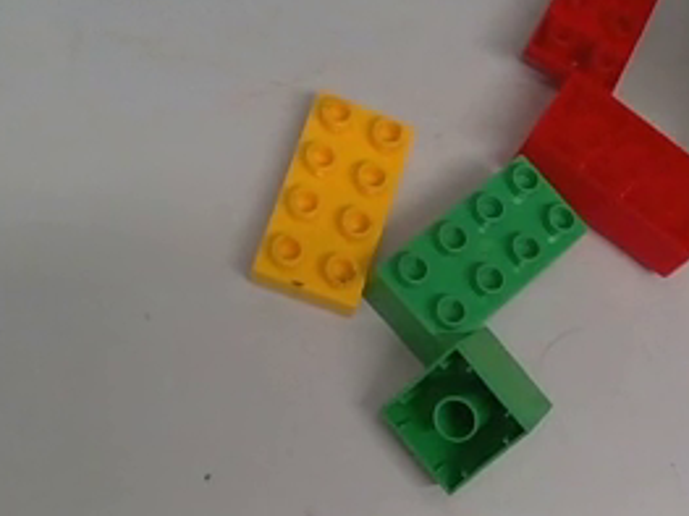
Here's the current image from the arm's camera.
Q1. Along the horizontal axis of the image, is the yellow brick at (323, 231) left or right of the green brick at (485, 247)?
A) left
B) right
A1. A

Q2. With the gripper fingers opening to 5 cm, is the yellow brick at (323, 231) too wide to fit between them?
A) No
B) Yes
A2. A

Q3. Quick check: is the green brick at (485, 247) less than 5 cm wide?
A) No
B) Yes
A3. B

